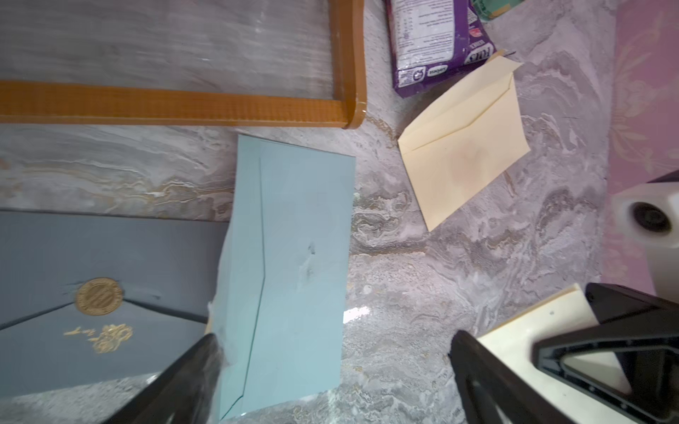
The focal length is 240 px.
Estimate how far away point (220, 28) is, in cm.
18.2
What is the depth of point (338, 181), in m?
0.23
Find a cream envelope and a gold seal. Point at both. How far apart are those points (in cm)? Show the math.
Cream envelope: pixel (463, 142), depth ≈ 30.1 cm
Gold seal: pixel (100, 293), depth ≈ 16.3 cm
Difference across the image ≈ 34.9 cm
Depth difference = 30.1 − 16.3 = 13.8 cm
Straight-line distance = √(difference across the image² + depth difference²) = √(34.9² + 13.8²) = 37.5 cm
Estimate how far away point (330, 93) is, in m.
0.22
